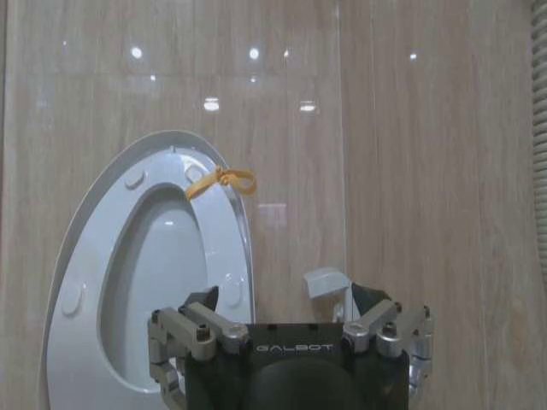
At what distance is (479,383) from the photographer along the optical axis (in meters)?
0.371

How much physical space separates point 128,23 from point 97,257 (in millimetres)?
672

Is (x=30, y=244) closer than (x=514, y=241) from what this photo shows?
No

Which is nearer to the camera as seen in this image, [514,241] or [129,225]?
[514,241]

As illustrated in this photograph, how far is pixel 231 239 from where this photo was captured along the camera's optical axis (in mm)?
557

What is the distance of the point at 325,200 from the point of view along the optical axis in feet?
3.079

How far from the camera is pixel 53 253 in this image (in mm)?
844

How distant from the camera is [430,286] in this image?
0.475 meters

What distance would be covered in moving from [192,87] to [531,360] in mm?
949

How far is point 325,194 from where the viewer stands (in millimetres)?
940

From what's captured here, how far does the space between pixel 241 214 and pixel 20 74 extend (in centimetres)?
88.2

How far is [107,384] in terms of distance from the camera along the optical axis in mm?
491

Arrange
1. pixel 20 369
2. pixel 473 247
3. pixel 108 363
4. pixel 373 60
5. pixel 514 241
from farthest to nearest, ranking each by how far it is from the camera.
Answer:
pixel 20 369
pixel 373 60
pixel 108 363
pixel 473 247
pixel 514 241

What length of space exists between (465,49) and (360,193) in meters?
0.423

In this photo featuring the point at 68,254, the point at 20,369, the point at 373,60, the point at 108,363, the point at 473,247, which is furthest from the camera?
the point at 20,369

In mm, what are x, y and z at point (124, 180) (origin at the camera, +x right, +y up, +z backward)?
(-347, 47, -627)

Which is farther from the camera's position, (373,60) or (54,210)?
(54,210)

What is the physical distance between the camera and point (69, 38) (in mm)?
913

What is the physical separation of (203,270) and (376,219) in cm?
42.5

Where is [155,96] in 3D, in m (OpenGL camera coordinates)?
(-0.401, 0.279, -0.919)

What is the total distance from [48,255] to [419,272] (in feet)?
3.370

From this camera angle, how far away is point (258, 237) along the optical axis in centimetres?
91.2

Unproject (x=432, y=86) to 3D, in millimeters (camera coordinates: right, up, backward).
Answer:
(267, 155, -464)
